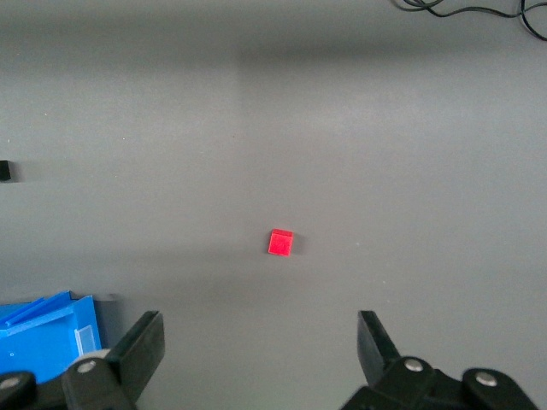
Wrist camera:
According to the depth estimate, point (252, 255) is 60.6 centimetres from the camera.
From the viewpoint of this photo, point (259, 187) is 58.6 centimetres away.
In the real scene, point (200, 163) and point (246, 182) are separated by 8.8 centimetres, point to point.
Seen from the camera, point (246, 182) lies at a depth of 58.6 centimetres.
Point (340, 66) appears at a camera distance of 54.7 centimetres.
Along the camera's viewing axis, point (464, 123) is 54.9 centimetres out.
